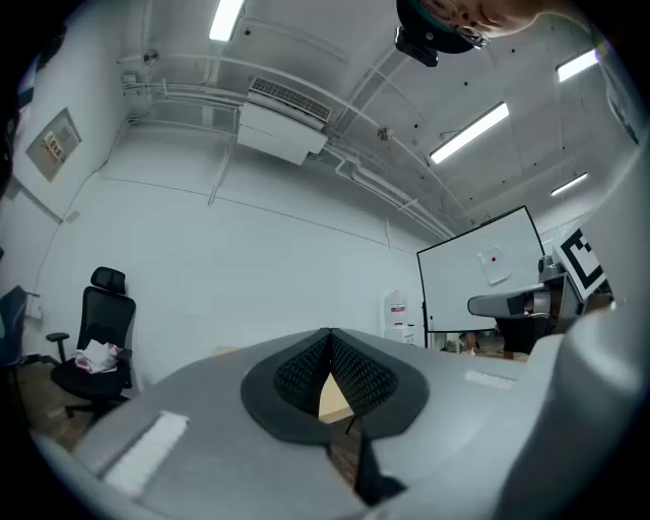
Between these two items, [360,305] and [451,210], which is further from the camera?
[451,210]

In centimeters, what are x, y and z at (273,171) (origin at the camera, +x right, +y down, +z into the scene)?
(-64.4, -104.6, 166.3)

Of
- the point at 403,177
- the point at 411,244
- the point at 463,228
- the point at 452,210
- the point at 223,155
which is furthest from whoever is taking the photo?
the point at 463,228

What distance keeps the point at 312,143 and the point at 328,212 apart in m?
0.831

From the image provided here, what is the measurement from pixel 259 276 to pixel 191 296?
586 mm

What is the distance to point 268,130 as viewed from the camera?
1.231 m

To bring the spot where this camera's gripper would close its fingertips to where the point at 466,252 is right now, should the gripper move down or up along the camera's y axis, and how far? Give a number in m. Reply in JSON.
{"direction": "up", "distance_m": 0.097}

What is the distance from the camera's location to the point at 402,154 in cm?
213.4

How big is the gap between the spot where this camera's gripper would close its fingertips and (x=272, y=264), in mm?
1362

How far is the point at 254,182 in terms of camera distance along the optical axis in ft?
4.923

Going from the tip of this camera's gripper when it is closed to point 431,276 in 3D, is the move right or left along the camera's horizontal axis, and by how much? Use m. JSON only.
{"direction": "right", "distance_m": 1.038}

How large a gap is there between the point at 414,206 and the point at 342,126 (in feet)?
5.452

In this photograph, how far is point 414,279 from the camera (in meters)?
2.522

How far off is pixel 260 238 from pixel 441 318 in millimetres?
1864

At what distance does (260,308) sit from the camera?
1.210 metres

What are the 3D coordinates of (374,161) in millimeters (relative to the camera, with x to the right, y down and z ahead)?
(665, -1338, 1899)

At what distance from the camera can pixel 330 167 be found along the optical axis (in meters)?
2.223

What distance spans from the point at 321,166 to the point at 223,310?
2225 mm

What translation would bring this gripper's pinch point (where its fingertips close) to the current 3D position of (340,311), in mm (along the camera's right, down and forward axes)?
(142, 533, 1486)

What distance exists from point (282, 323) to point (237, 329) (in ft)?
1.274

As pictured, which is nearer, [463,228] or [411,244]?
[411,244]

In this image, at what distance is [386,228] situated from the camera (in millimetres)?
2467

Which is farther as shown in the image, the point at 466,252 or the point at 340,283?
the point at 340,283

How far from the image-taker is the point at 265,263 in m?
1.341

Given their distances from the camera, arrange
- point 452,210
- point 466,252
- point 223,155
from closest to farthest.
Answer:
point 466,252
point 223,155
point 452,210

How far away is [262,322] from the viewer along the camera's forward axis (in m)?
1.183

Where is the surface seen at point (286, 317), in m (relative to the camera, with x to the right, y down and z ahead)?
(-0.358, 0.542, 1.299)
